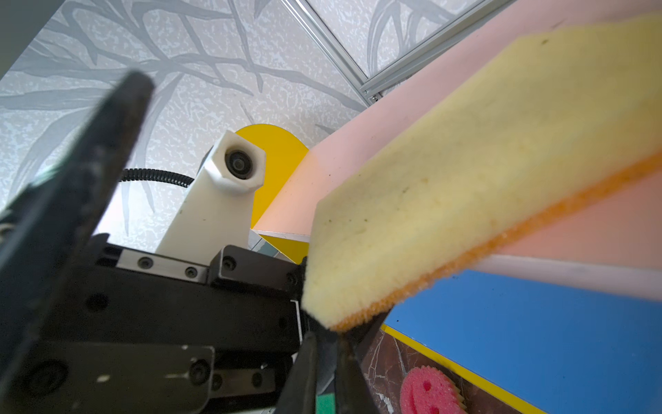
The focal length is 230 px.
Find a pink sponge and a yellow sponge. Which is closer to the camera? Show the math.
Pink sponge: pixel (428, 393), depth: about 39.8 cm
Yellow sponge: pixel (545, 132), depth: about 6.6 cm
Comparison: 6.6 < 39.8
Closer to the camera: yellow sponge
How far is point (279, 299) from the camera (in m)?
0.136
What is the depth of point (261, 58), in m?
0.555
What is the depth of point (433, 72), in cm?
19.6
